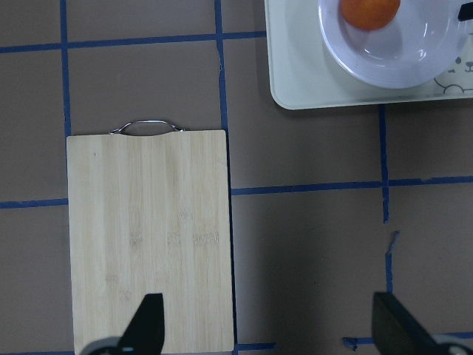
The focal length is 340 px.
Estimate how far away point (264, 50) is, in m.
0.524
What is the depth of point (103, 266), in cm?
52.1
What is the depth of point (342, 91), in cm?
51.8
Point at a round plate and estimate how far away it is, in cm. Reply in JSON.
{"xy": [403, 55], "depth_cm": 51.8}
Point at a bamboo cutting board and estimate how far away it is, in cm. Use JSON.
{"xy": [150, 225], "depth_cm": 51.9}
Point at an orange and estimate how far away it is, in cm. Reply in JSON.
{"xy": [368, 15], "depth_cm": 46.7}
